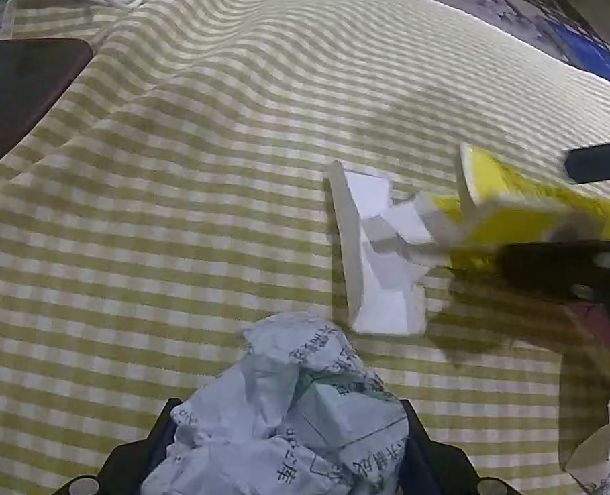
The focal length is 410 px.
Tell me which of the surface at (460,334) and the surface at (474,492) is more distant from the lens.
the surface at (460,334)
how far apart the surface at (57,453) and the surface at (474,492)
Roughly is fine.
0.11 metres
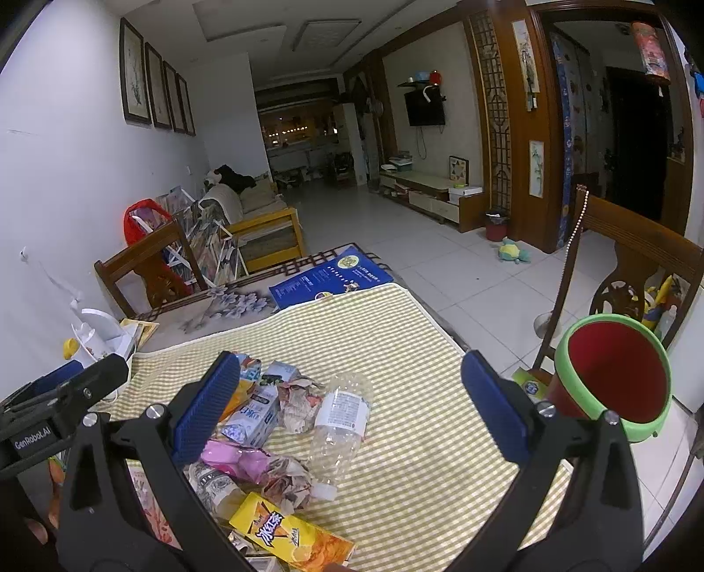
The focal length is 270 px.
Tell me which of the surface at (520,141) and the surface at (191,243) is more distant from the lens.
the surface at (520,141)
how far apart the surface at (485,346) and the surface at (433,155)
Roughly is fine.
2.64 metres
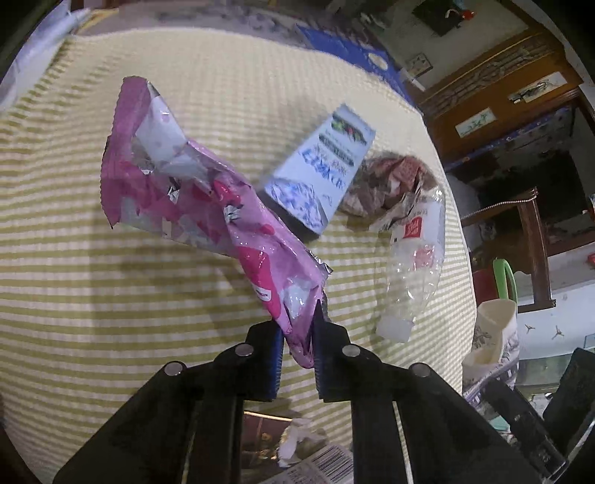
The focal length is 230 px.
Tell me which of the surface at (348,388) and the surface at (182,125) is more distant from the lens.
the surface at (182,125)
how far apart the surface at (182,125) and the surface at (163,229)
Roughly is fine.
0.11 metres
